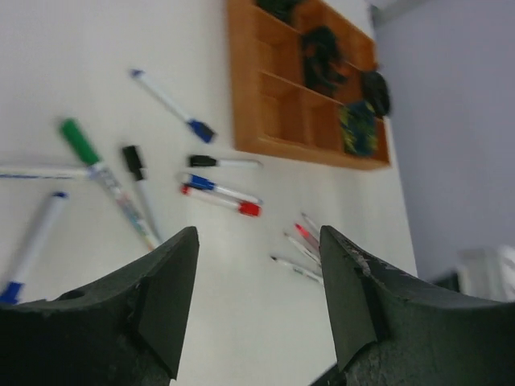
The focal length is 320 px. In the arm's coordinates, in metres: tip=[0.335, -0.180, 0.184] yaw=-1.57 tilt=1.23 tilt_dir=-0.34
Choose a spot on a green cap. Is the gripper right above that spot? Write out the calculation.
Green cap: at (70, 130)
Where the gripper would land: (121, 246)
Gap right in the image ≈ -0.052 m
Gap up in the image ≈ 0.092 m
Image right, in the arm's axes = (cos(yaw), sin(yaw)) = (cos(-1.57), sin(-1.57)) = (0.001, -1.000)
Image up, in the arm's axes = (-sin(yaw), cos(yaw)) = (1.000, 0.001)
Move = gap right × image right + gap up × image up = -0.052 × (0.001, -1.000) + 0.092 × (1.000, 0.001) = (0.092, 0.052) m
Goal = tip + move = (0.335, -0.180) + (0.092, 0.052) = (0.427, -0.128) m
Length of the move = √(0.092² + 0.052²) = 0.106 m
Lined up (within 0.02 m)? 0.106 ≥ 0.02, so no
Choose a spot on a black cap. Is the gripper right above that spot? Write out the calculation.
Black cap: at (133, 161)
Where the gripper would land: (121, 246)
Gap right in the image ≈ 0.001 m
Gap up in the image ≈ 0.077 m
Image right, in the arm's axes = (cos(yaw), sin(yaw)) = (cos(-1.57), sin(-1.57)) = (0.001, -1.000)
Image up, in the arm's axes = (-sin(yaw), cos(yaw)) = (1.000, 0.001)
Move = gap right × image right + gap up × image up = 0.001 × (0.001, -1.000) + 0.077 × (1.000, 0.001) = (0.077, -0.001) m
Goal = tip + move = (0.335, -0.180) + (0.077, -0.001) = (0.412, -0.181) m
Length of the move = √(0.077² + (-0.001)²) = 0.077 m
Lined up (within 0.02 m)? 0.077 ≥ 0.02, so no
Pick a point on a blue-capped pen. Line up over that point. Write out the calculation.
Blue-capped pen: at (191, 180)
Where the gripper would land: (121, 246)
Gap right in the image ≈ 0.063 m
Gap up in the image ≈ 0.068 m
Image right, in the arm's axes = (cos(yaw), sin(yaw)) = (cos(-1.57), sin(-1.57)) = (0.001, -1.000)
Image up, in the arm's axes = (-sin(yaw), cos(yaw)) = (1.000, 0.001)
Move = gap right × image right + gap up × image up = 0.063 × (0.001, -1.000) + 0.068 × (1.000, 0.001) = (0.068, -0.063) m
Goal = tip + move = (0.335, -0.180) + (0.068, -0.063) = (0.403, -0.243) m
Length of the move = √(0.068² + (-0.063)²) = 0.093 m
Lined up already (within 0.02 m)? 0.093 ≥ 0.02, so no
